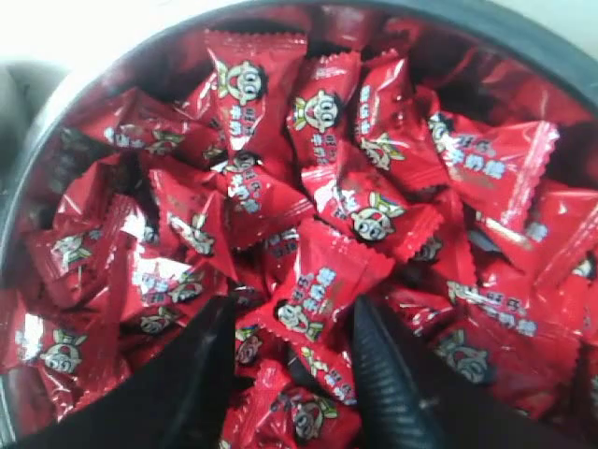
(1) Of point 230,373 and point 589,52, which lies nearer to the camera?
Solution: point 230,373
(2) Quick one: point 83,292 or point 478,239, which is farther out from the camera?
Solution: point 83,292
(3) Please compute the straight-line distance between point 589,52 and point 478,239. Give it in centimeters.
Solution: 6.0
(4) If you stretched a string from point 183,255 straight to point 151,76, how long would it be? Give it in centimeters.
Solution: 5.8
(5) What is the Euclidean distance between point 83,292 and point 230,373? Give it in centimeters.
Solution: 8.4
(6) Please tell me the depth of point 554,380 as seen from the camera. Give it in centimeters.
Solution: 12.2
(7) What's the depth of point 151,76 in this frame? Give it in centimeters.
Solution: 14.8
